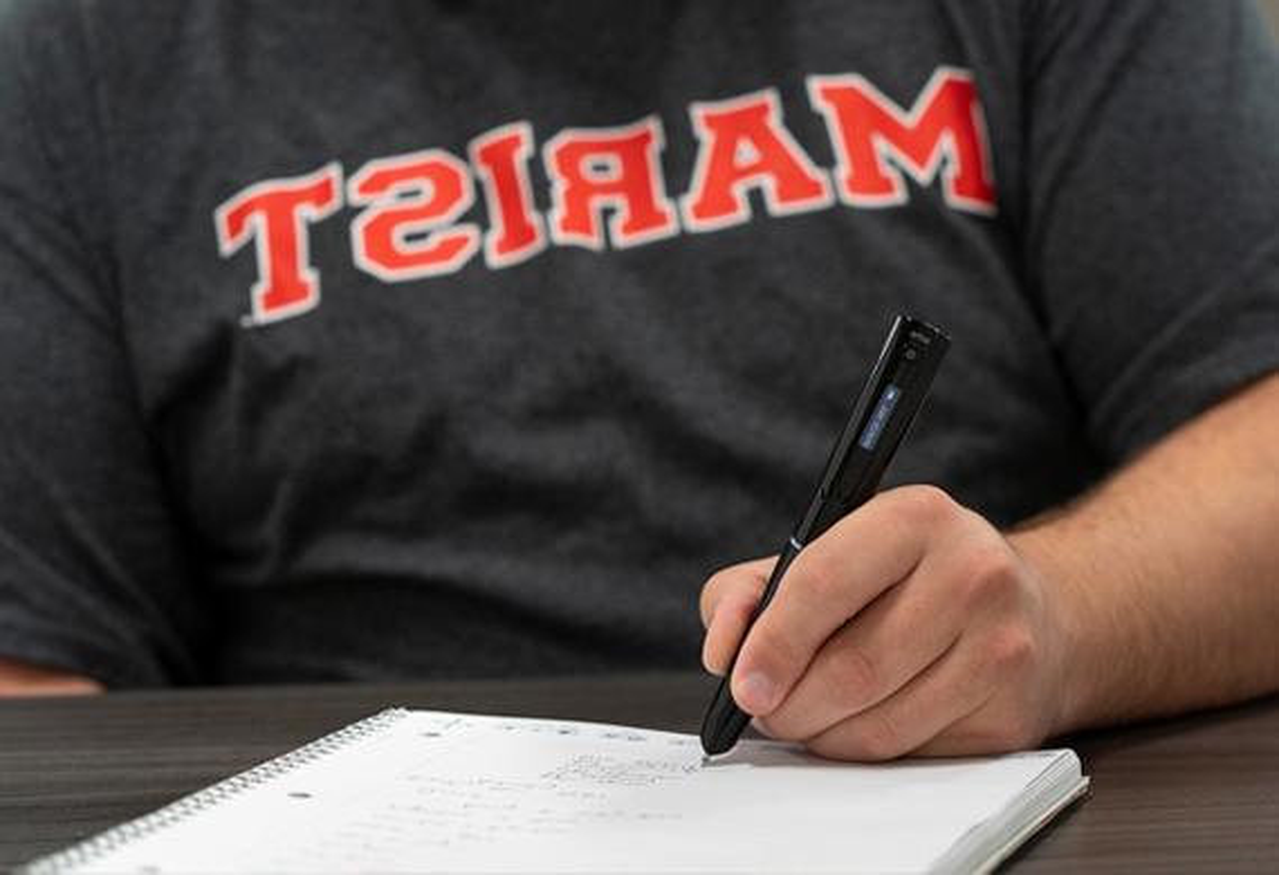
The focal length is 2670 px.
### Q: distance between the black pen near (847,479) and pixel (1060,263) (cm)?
37.7 centimetres

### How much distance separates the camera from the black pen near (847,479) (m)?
0.847 metres

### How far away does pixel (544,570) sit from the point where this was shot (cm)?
118.7 centimetres

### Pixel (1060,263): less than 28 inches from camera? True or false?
false

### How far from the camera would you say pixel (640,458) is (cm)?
118.6 centimetres

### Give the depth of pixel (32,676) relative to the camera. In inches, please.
47.8 inches

